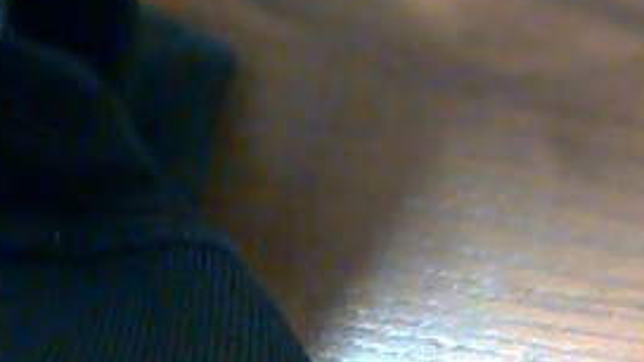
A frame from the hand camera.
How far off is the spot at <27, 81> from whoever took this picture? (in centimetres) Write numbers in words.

twelve centimetres

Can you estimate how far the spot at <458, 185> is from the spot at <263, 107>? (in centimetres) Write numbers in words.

four centimetres

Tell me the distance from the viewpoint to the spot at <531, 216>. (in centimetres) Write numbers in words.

fourteen centimetres

